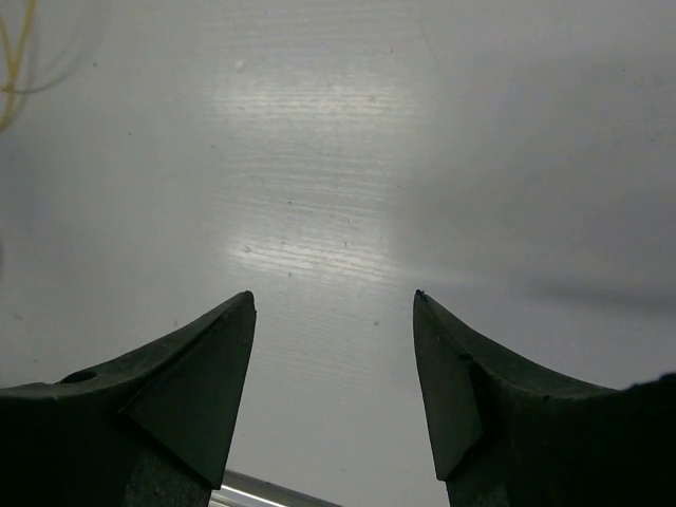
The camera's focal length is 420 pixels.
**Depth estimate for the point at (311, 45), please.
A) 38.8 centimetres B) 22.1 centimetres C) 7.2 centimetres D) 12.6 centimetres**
B)

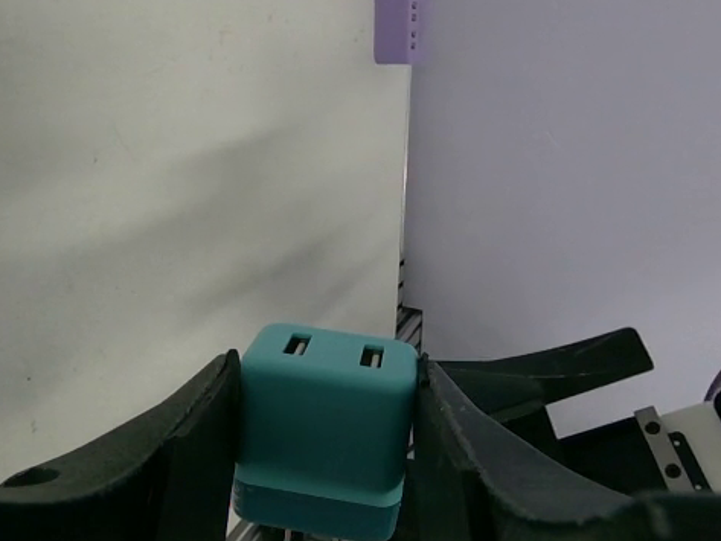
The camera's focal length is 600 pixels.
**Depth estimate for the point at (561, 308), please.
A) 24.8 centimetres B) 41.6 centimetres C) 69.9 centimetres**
C)

